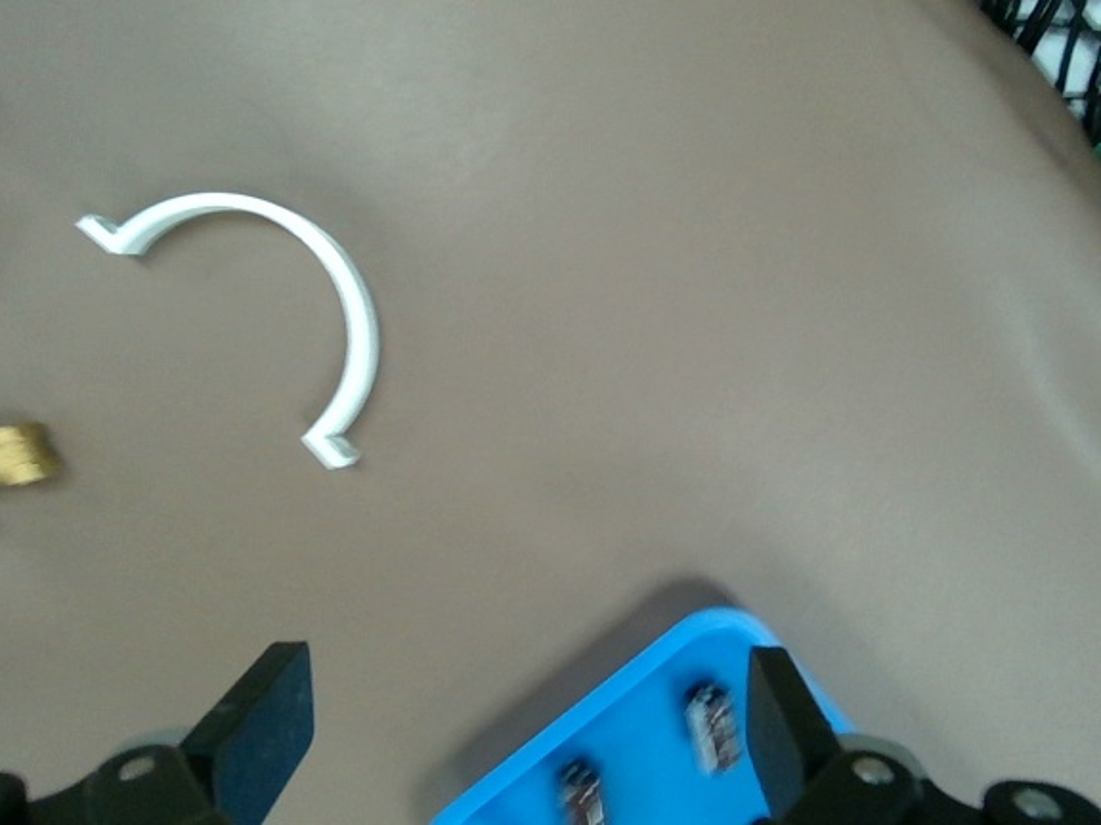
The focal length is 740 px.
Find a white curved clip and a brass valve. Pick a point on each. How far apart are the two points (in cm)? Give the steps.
White curved clip: pixel (356, 304), depth ≈ 42.1 cm
Brass valve: pixel (6, 455), depth ≈ 42.9 cm
Offset in the image plane ≈ 22.6 cm
Depth offset = 42.9 - 42.1 = 0.8 cm
Distance = sqrt(offset in the image plane^2 + depth offset^2) = sqrt(22.6^2 + 0.8^2) = 22.6 cm
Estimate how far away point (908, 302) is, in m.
0.45
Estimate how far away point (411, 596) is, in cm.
47.1
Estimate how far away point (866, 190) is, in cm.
44.0
